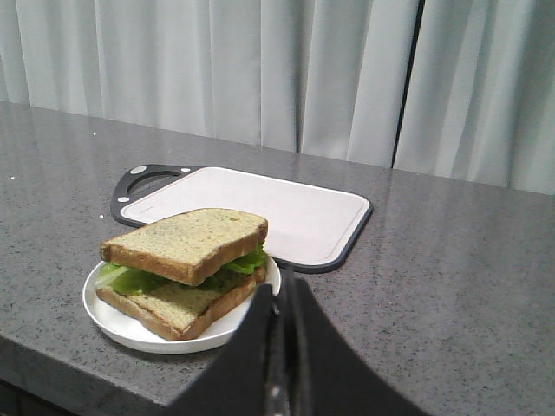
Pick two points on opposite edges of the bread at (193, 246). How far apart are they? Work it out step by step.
Real size: about 13.7 cm
Opposite edges: (133, 267), (267, 222)
Size in the image = sqrt((267 - 133)^2 + (267 - 222)^2) = 141 px
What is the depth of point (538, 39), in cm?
67.2
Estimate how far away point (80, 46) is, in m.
1.022
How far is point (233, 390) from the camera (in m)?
0.067
